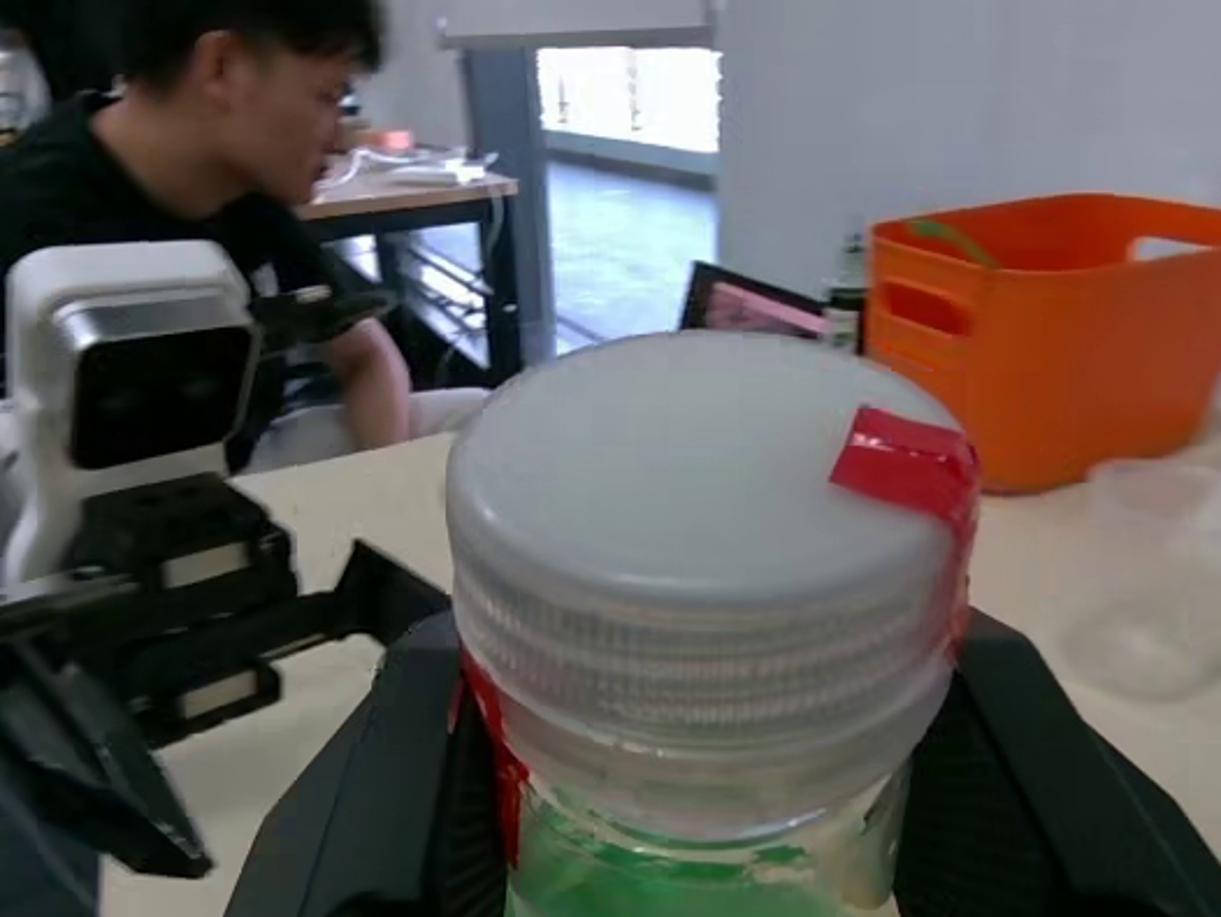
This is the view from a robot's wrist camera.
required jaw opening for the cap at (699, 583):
33 mm
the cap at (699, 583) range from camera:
56 mm
